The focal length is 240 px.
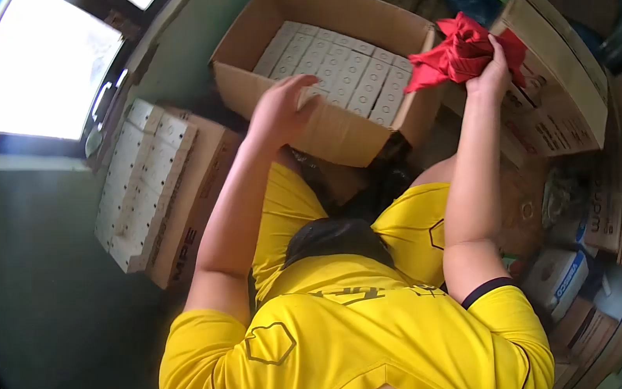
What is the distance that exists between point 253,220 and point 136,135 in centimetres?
40.7

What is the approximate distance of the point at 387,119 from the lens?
1.995ft

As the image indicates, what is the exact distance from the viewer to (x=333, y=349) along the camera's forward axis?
0.196 metres

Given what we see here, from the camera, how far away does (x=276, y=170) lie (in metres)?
0.525

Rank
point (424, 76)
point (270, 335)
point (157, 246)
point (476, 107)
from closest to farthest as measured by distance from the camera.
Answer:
point (270, 335) → point (476, 107) → point (424, 76) → point (157, 246)

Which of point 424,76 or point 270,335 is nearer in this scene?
point 270,335

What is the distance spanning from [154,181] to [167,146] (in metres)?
0.099

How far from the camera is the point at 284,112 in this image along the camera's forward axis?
35.6cm

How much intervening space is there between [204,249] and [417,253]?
0.366 m

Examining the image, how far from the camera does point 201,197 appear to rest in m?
0.536

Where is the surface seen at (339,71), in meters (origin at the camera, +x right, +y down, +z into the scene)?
(0.079, -0.359, 0.631)

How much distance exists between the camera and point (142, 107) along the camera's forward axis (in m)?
0.460

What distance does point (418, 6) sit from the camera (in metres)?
0.666

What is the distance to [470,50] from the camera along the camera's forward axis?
260 millimetres

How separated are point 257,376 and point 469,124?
1.402 feet

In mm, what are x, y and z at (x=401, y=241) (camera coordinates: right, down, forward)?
(170, 89, 423)

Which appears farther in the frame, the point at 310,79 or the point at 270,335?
the point at 310,79

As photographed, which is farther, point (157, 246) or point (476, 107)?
point (157, 246)

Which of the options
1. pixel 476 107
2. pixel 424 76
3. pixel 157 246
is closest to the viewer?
pixel 476 107

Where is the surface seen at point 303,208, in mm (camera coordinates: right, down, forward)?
(-17, 31, 529)

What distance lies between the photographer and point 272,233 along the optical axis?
0.500m

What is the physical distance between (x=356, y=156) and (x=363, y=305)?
1.120ft

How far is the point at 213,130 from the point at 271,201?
218 millimetres
